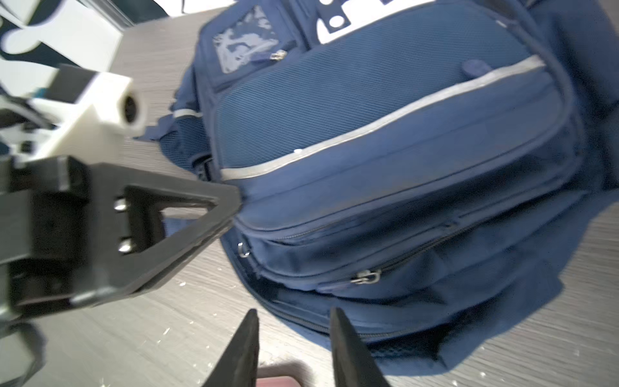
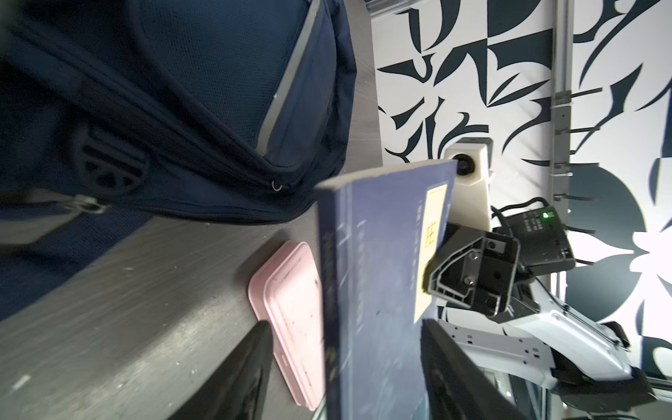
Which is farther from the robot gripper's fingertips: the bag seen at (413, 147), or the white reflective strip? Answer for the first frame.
the white reflective strip

